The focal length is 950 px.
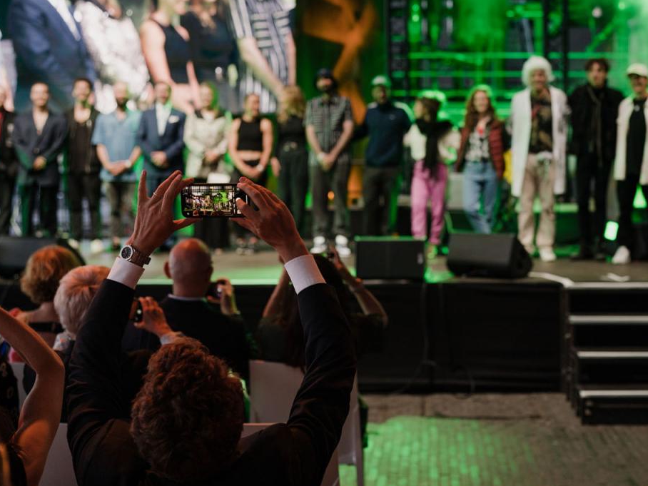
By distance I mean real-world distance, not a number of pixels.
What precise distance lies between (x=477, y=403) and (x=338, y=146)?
121 inches

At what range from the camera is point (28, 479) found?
70.1 inches

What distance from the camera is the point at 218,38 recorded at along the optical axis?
10540 mm

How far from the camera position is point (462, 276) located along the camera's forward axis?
6448 millimetres

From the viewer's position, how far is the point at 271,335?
3.70 m

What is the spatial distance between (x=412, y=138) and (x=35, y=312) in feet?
18.0

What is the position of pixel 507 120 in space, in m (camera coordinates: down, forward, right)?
(-1.03, 7.96, 1.55)

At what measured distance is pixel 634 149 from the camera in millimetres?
7345

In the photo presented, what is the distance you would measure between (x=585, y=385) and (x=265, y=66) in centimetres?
606

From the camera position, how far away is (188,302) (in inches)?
140

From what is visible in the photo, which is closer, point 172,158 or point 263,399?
point 263,399

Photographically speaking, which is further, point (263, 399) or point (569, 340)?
point (569, 340)

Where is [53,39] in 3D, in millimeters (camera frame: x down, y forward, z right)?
(-2255, 10611, -2999)

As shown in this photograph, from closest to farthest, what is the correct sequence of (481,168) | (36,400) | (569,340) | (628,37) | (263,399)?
(36,400) < (263,399) < (569,340) < (481,168) < (628,37)

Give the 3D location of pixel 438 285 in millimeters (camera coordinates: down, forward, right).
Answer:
(274, 6162, 745)

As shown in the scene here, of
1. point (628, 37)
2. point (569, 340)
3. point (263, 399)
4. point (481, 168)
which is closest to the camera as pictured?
point (263, 399)

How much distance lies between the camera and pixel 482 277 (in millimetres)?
6354

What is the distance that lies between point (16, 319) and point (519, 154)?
6027 millimetres

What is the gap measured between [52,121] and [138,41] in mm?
2396

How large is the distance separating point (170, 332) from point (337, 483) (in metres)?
0.73

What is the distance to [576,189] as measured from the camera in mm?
7597

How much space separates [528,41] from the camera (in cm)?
1567

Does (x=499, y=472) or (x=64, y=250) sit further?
(x=499, y=472)
